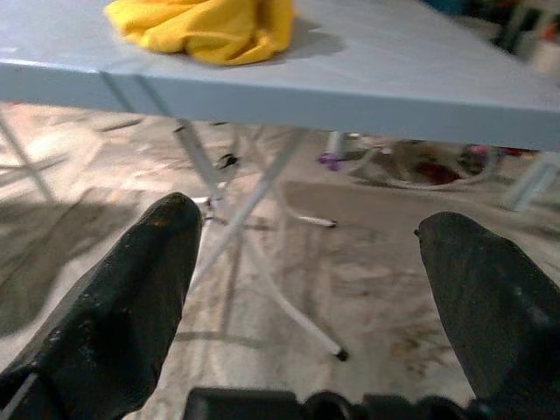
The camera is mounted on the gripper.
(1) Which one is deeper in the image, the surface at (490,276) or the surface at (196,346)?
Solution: The surface at (196,346)
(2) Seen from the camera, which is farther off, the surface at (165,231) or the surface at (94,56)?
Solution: The surface at (94,56)
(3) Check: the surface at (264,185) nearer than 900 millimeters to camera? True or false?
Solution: True
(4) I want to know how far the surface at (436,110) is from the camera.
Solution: 330 millimeters
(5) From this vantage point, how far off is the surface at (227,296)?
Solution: 995 millimeters
